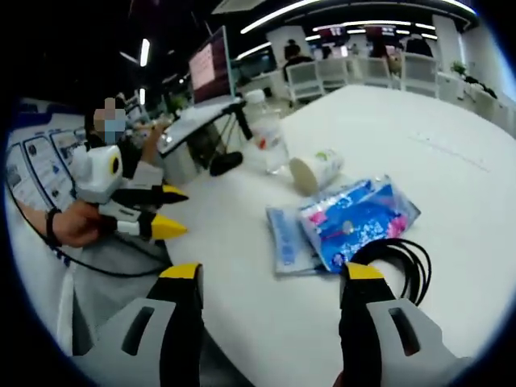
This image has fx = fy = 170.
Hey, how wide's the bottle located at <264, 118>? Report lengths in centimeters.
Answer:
5.3 centimeters
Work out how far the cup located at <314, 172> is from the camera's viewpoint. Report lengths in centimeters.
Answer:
25.2 centimeters
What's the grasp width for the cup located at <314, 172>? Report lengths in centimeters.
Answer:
5.3 centimeters
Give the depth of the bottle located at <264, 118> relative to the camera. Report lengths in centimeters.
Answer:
29.0 centimeters
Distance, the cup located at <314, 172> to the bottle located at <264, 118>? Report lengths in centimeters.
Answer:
13.4 centimeters
